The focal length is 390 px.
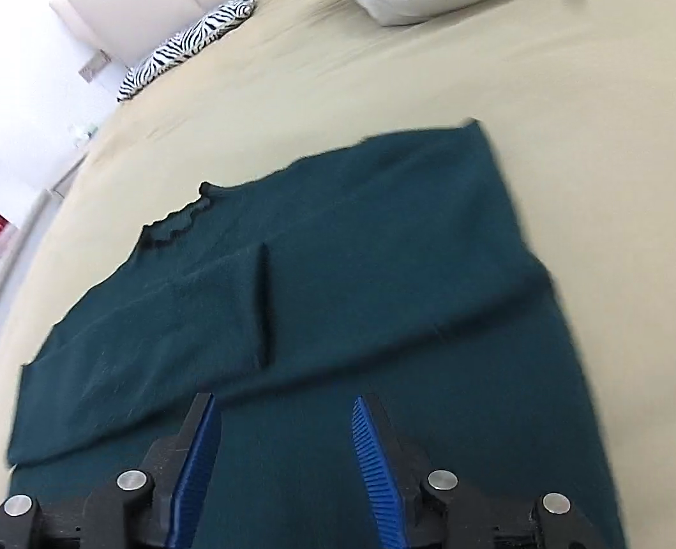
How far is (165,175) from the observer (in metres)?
0.514

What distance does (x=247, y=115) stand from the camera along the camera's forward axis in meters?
0.496

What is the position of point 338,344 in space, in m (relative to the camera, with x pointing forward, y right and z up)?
(0.213, 0.001, -0.038)

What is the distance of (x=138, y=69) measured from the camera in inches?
47.37

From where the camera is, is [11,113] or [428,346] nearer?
[428,346]

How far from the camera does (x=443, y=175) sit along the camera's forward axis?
25.0 cm

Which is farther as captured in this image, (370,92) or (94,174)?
(94,174)

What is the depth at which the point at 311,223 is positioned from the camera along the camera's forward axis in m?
0.277

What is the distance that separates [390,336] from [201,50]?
1342mm

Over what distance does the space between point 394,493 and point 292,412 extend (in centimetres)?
13.6

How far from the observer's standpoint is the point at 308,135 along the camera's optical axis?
381mm

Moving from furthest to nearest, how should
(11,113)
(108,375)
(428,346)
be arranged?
(11,113) > (108,375) > (428,346)

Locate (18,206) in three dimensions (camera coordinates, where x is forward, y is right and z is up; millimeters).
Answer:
(1604, -1707, 420)

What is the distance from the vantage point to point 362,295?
225 millimetres

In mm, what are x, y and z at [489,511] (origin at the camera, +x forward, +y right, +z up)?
(66, 33, -47)

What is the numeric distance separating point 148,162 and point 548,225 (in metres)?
0.618

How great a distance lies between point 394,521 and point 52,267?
742 millimetres

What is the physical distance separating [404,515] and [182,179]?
487 mm

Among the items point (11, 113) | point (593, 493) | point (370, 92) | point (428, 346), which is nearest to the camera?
point (593, 493)

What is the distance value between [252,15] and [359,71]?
3.246 feet

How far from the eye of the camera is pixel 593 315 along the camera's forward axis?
0.550ft

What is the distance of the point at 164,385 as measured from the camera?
24.9 cm

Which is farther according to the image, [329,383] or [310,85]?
[310,85]
